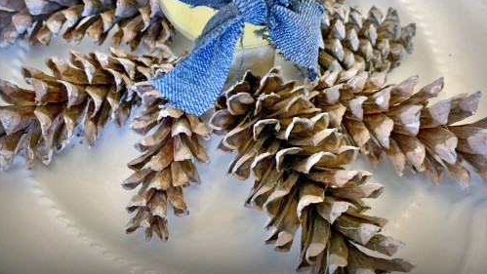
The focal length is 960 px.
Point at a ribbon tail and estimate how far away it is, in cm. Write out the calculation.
Position in the image: (203, 66)
Edges: (177, 106), (236, 16)
Span in the image = √((236 − 177)² + (106 − 16)²) = 108 px
Physical span ≈ 4.9 cm
Depth = focal length × physical span / span in the image = 960 × 4.9 / 108 = 43.6 cm
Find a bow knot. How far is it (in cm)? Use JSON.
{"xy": [231, 19], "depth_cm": 42.6}
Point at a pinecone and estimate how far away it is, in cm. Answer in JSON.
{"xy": [53, 108], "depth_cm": 44.8}
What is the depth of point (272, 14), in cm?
43.2
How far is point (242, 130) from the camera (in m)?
0.437
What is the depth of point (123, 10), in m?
0.483
